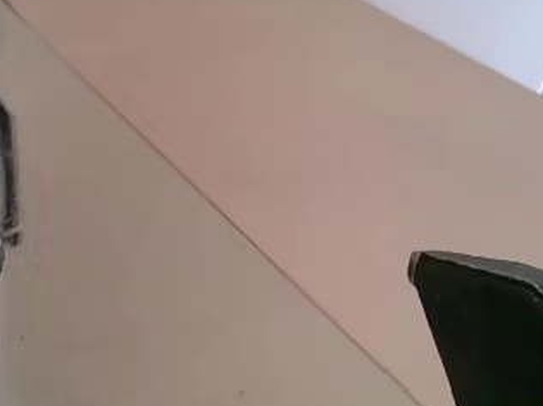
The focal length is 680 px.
> How far away does pixel column 519, row 363 sit from the point where this was shot? Answer in centimeters. Reply in plain English.
8.2 cm or so.
> the depth at pixel column 473, row 393? Answer in centimeters. Reply in plain English.
The camera is 9.2 cm from pixel column 473, row 393.
> What depth would a depth sensor at the camera report for pixel column 326, row 356? Answer in centimeters. Reply in plain English.
36.8 cm.
> How much distance separates the camera from pixel column 440, row 28? Answer in centimeters. Reply in plain English.
Looks like 79.4 cm.
> In three-dimensional space, how far apart are pixel column 154, row 145 and pixel column 519, row 363? Answer in centimeters. Reply in plain English.
Roughly 42.7 cm in a straight line.
> What's the camera depth reading for pixel column 266, row 243? Answer in centimeters. Reply in plain English.
43.1 cm or so.
> How far does the camera sit from pixel column 173, row 181? Answer in centimeters. Reply in plain English.
46.5 cm, roughly.
